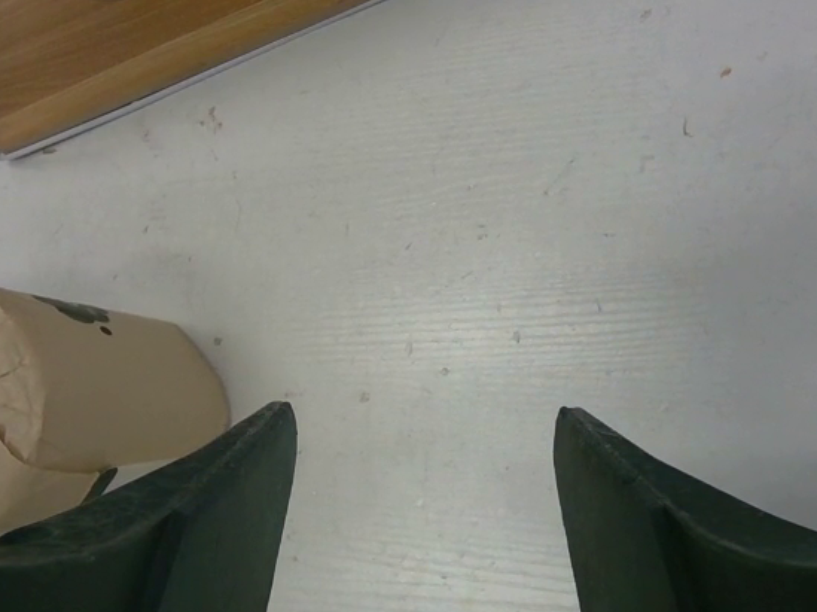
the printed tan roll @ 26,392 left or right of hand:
left
